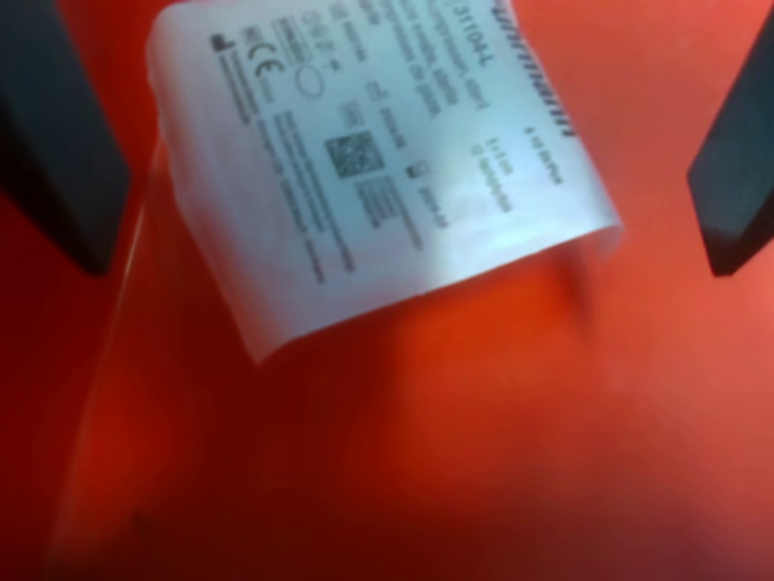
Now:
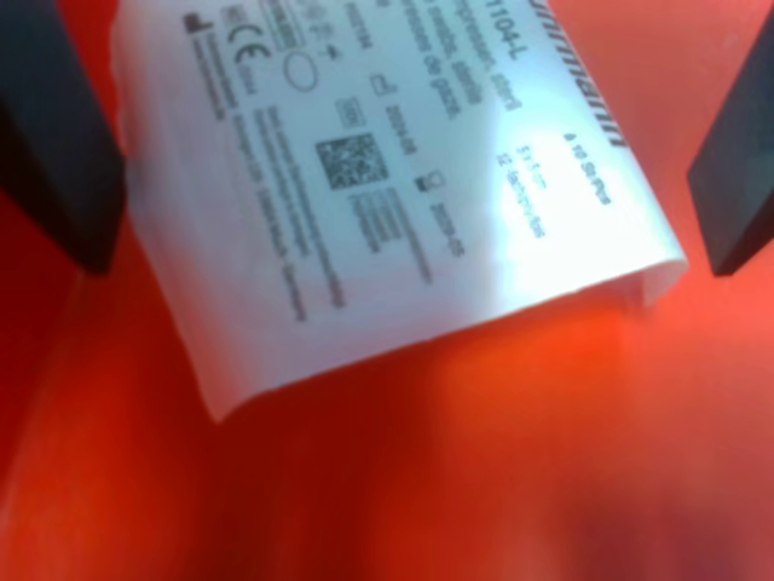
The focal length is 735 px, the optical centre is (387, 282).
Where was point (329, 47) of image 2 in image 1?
[332, 61]
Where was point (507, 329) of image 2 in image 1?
[484, 289]
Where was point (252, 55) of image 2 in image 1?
[269, 69]
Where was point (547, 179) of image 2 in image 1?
[511, 165]
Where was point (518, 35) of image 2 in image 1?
[486, 46]
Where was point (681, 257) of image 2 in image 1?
[618, 223]
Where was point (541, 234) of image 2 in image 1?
[507, 209]
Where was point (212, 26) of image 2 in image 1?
[234, 45]
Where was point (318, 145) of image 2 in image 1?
[327, 143]
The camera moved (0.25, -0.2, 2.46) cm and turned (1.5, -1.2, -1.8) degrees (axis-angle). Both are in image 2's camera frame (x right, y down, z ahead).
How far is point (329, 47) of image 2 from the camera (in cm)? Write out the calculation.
Same point in image 1: (332, 61)
Lens distortion: small
Corrected for the turn = (332, 61) rotated by (-1.5, 1.2, 1.8) degrees = (354, 81)
Disparity in y = 81 − 47 = 34 px
Pixels from centre = 81 − 282 = -201 px
Depth = (focal length × move down − pixels from centre × move ahead) ÷ disparity = (735 × (-0.2) − (-201) × 2.46) ÷ 34 = (-147 − (-494.46)) ÷ 34 = 347.46 ÷ 34 = 10.2 cm
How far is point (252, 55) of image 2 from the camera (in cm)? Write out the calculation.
Same point in image 1: (269, 69)
Lens distortion: small
Corrected for the turn = (269, 69) rotated by (-1.5, 1.2, 1.8) degrees = (292, 87)
Disparity in x = 292 − 252 = 40 px
Pixels from centre = 292 − 387 = -95 px
Depth = (focal length × move right − pixels from centre × move ahead) ÷ disparity = (735 × 0.25 − (-95) × 2.46) ÷ 40 = (183.75 − (-233.7)) ÷ 40 = 417.45 ÷ 40 = 10.4 cm
